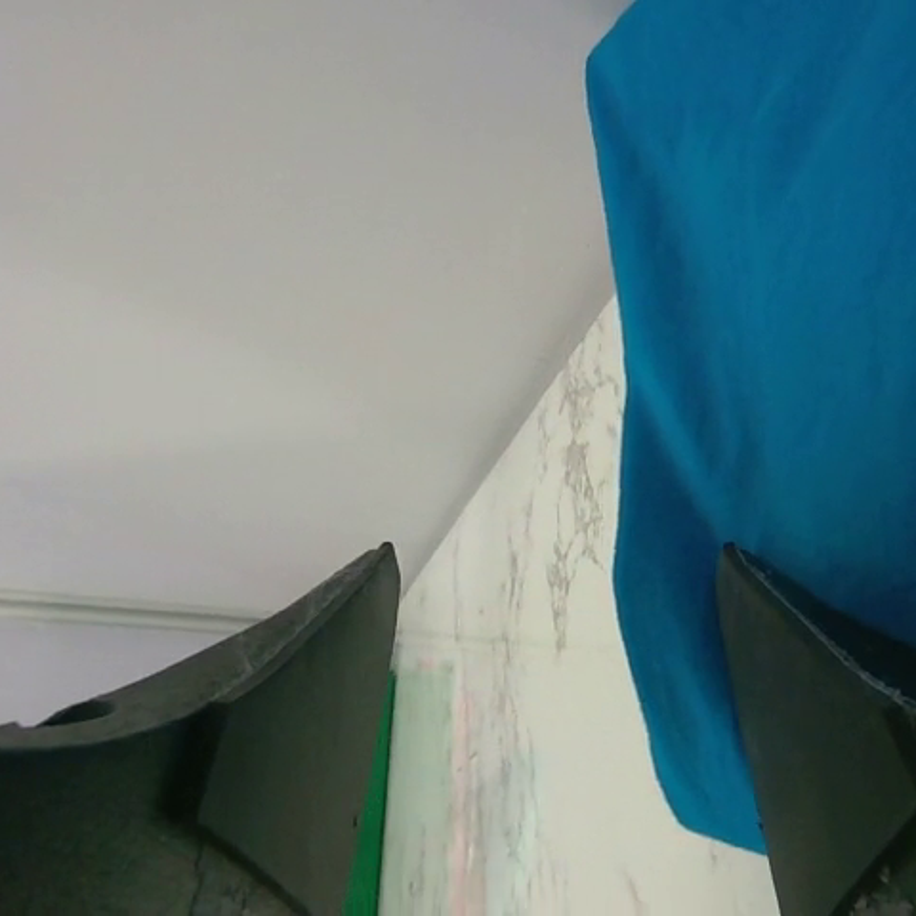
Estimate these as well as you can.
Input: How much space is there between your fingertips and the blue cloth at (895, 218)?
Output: Distance from the claw tips to the blue cloth at (895, 218) is estimated at 0.089 meters.
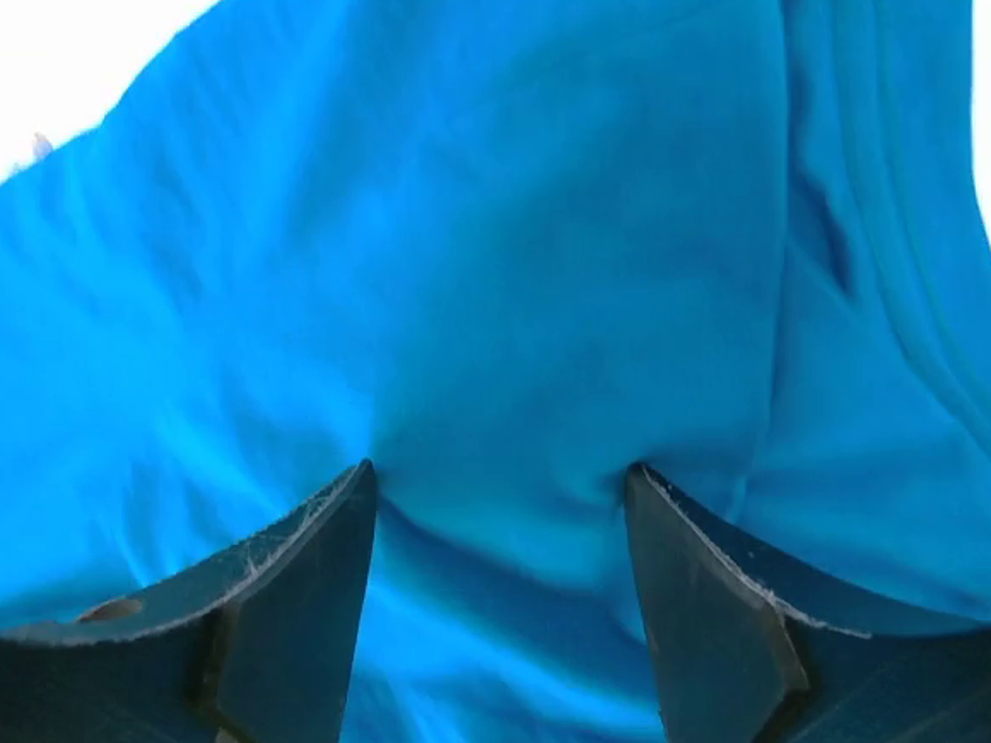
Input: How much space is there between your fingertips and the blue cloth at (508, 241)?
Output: Distance from the claw tips to the blue cloth at (508, 241) is estimated at 0.053 meters.
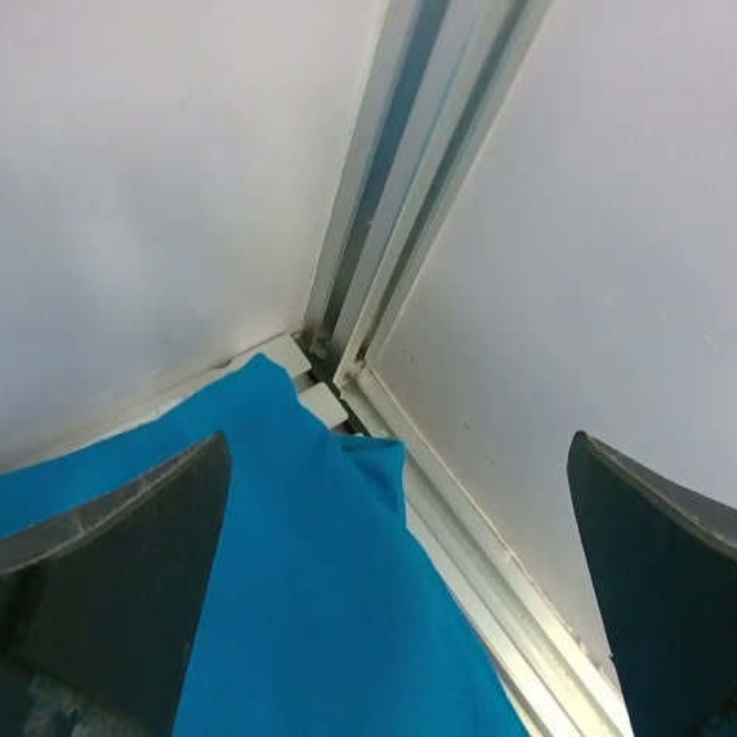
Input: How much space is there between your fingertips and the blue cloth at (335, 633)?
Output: Distance from the claw tips to the blue cloth at (335, 633) is estimated at 0.103 meters.
